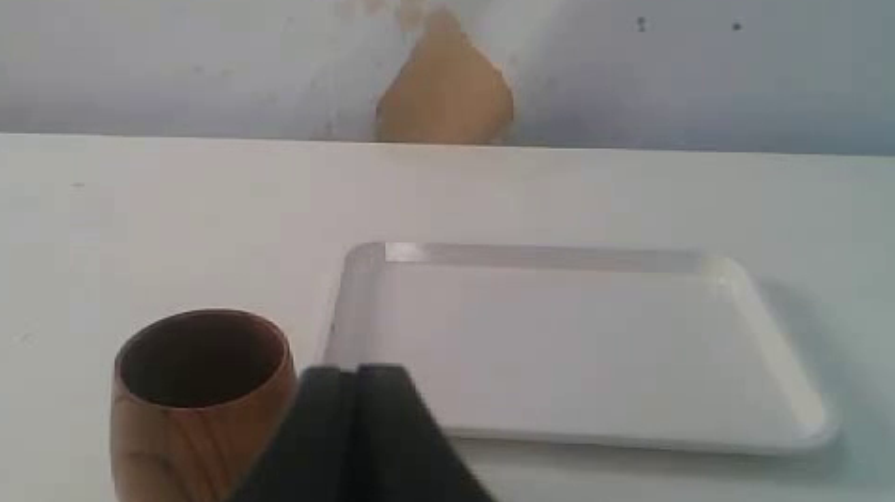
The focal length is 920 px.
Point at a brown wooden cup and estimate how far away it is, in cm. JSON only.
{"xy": [202, 422], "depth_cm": 31.7}
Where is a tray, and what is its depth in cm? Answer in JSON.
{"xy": [585, 345], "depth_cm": 48.4}
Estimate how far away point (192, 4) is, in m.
0.74
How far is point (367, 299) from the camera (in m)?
0.52
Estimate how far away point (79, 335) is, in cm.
49.7
